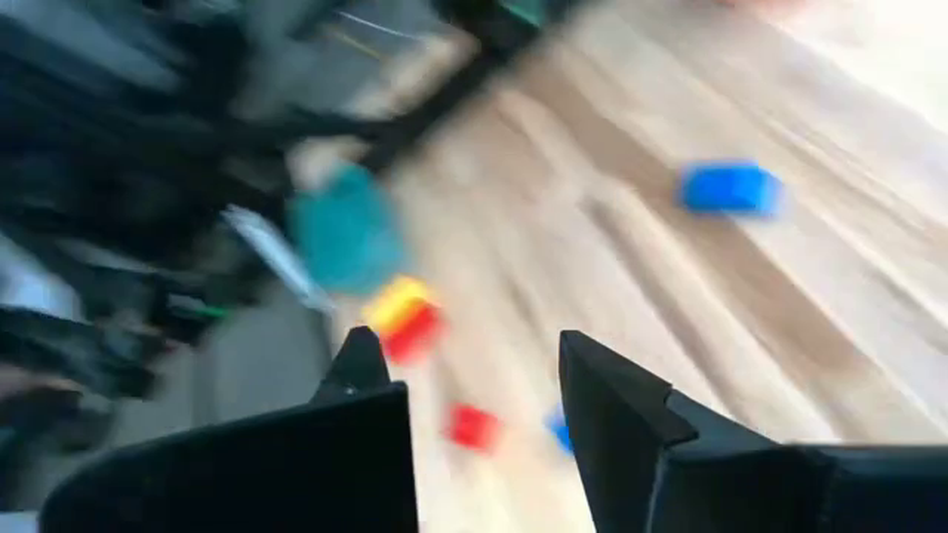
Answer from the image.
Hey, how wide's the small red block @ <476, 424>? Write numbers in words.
four centimetres
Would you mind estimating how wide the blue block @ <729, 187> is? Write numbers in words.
four centimetres
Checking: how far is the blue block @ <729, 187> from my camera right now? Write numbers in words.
thirty-six centimetres
